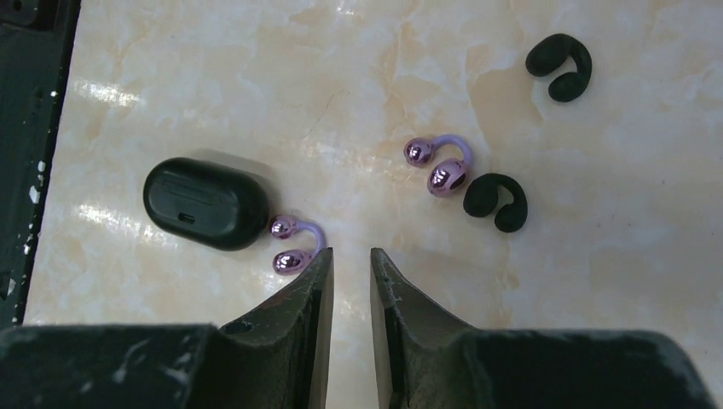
Input: What is the forward (approach-axis) distance from the jaw tips to the black earbud at 558,47? (in m)
Output: 0.060m
Input: If the hand keeps moving straight where it points, how far until the fingertips are level with the charging case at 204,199? (in m)
Output: 0.034m
Input: Distance between end-effector fingertips and the purple earbud at 448,175? (in m)
Output: 0.052m
Input: Sighting down the gripper, is the black earbud at 558,47 within 0.05m of that line? Answer yes or no.
Output: no
Input: Compared with the jaws, is the charging case on the left or the right?
Output: left
